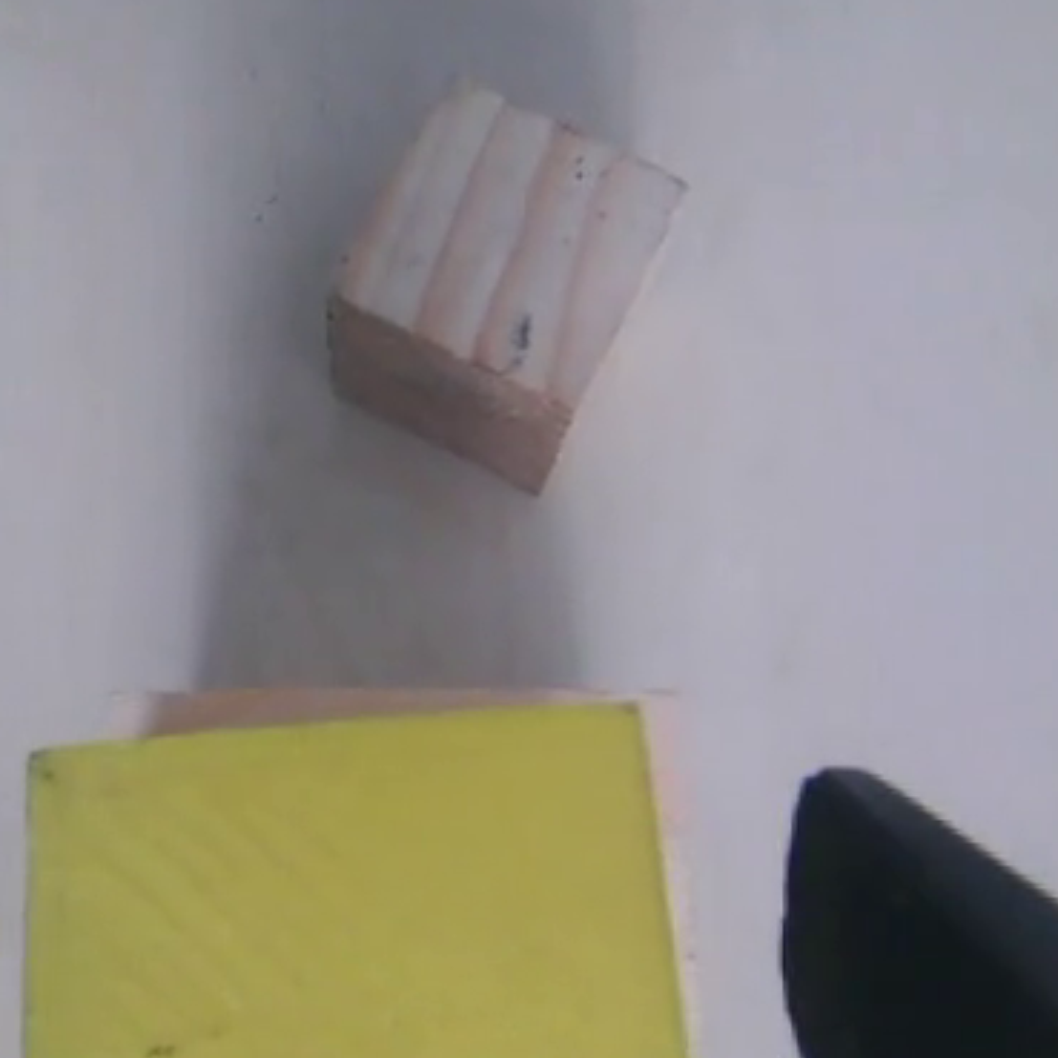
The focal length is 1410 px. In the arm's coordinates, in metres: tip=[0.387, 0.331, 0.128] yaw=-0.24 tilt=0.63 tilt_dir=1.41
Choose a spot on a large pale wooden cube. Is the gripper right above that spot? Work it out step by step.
Large pale wooden cube: pixel (494, 273)
Where the gripper would land: (382, 883)
Error right in the picture ≈ 0.018 m
Error up in the picture ≈ 0.105 m
Picture right, in the arm's axes = (cos(yaw), sin(yaw)) = (cos(-0.24), sin(-0.24)) = (0.971, -0.238)
Picture up, in the arm's axes = (-sin(yaw), cos(yaw)) = (0.238, 0.971)
Move = error right × picture right + error up × picture up = 0.018 × (0.971, -0.238) + 0.105 × (0.238, 0.971) = (0.042, 0.098) m
Goal = tip + move = (0.387, 0.331) + (0.042, 0.098) = (0.429, 0.429) m
Length of the move = √(0.042² + 0.098²) = 0.107 m
Lined up (within 0.02 m)? 0.107 ≥ 0.02, so no
